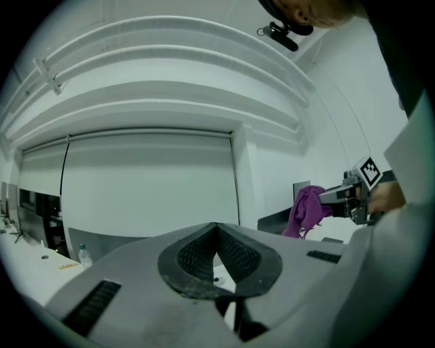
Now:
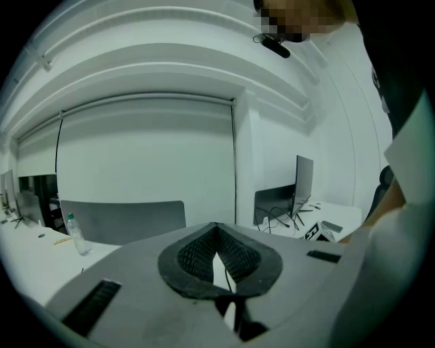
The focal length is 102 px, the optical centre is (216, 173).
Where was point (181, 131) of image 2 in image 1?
[186, 165]
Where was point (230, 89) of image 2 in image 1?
[229, 123]
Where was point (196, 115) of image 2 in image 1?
[199, 150]
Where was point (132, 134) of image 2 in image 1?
[139, 167]
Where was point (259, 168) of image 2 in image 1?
[260, 197]
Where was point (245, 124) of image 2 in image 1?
[243, 156]
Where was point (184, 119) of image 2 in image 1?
[188, 154]
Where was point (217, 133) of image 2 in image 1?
[219, 165]
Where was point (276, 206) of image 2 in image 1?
[278, 230]
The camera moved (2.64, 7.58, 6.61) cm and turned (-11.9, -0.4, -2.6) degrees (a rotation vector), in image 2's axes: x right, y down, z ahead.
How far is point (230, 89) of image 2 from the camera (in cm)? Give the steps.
Match in image 1: (229, 123)
Lens distortion: too large to triangulate
Estimated depth ≈ 69.1 cm
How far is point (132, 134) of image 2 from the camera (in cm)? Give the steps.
Match in image 1: (139, 167)
Lens distortion: too large to triangulate
Estimated depth ≈ 59.7 cm
